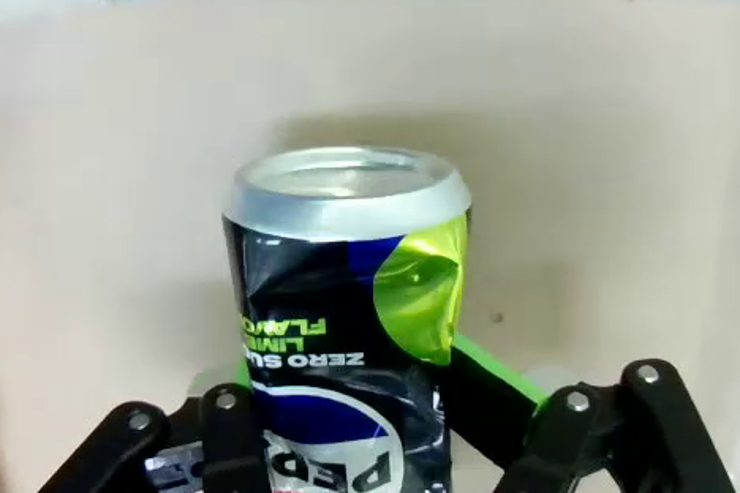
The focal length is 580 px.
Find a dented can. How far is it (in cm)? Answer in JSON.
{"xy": [347, 237], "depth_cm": 10.3}
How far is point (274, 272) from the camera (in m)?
0.11
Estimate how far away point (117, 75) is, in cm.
15.1
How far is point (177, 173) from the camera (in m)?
0.16
